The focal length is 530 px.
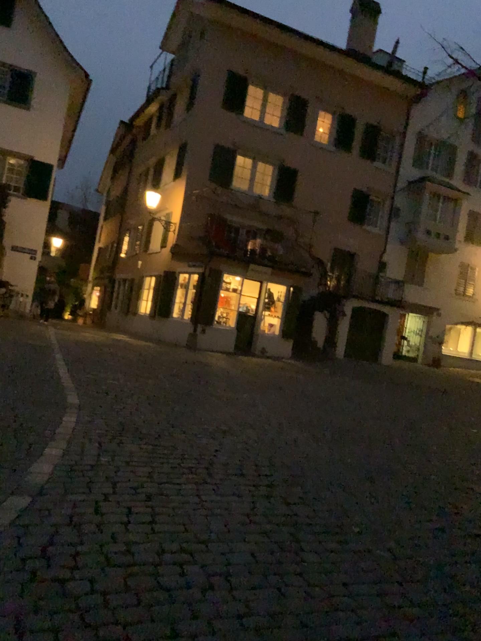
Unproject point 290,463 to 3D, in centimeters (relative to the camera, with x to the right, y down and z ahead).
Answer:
(47, 137, 490)

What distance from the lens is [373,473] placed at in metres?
4.91

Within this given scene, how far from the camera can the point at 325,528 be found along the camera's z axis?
3.52m

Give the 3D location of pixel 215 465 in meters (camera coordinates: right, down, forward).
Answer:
(-0.20, 1.29, 4.51)

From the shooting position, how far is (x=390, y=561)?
3.18 meters

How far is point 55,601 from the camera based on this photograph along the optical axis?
7.46 ft

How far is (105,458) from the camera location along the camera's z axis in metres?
4.23

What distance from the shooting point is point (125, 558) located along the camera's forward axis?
271 centimetres

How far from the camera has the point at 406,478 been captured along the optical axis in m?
4.87

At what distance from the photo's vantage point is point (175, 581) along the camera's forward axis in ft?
8.46

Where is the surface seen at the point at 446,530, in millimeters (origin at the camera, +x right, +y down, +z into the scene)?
(1458, 1536, 3771)

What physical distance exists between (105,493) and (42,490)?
392 millimetres

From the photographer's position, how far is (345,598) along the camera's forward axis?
269 cm

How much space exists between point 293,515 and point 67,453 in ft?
6.00

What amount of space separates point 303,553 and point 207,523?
2.00ft
